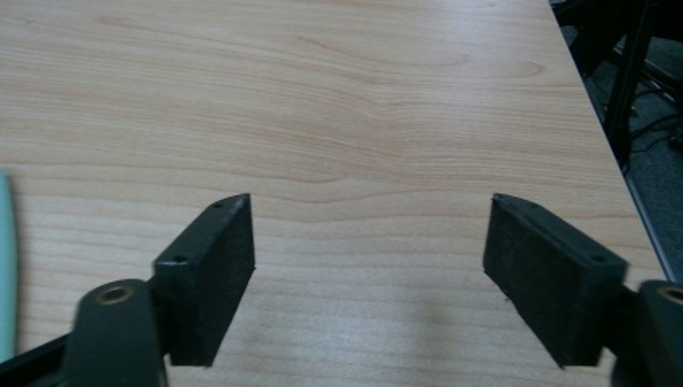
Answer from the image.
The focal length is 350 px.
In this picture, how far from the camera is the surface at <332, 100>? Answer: Roughly 17.5 centimetres from the viewpoint.
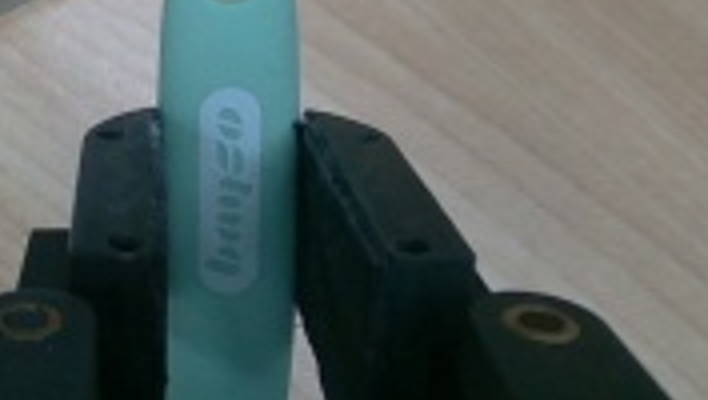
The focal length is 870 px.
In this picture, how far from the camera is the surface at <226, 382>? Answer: Roughly 10.8 centimetres from the viewpoint.
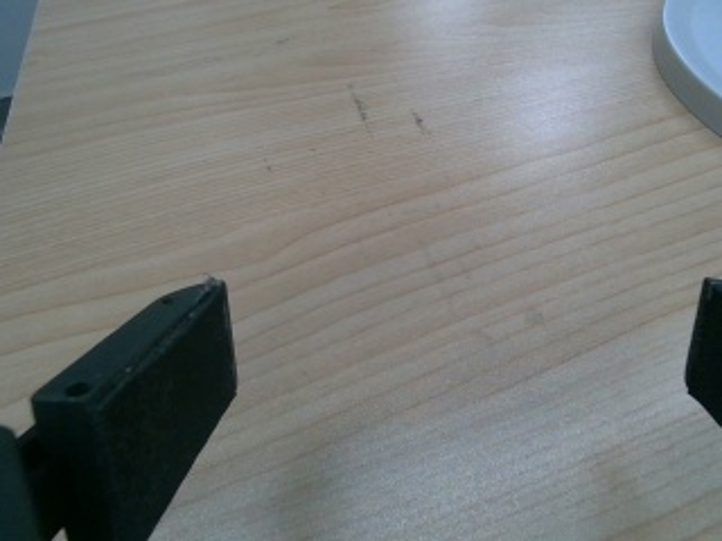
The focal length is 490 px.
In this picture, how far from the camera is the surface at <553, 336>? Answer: Roughly 13.5 centimetres from the viewpoint.
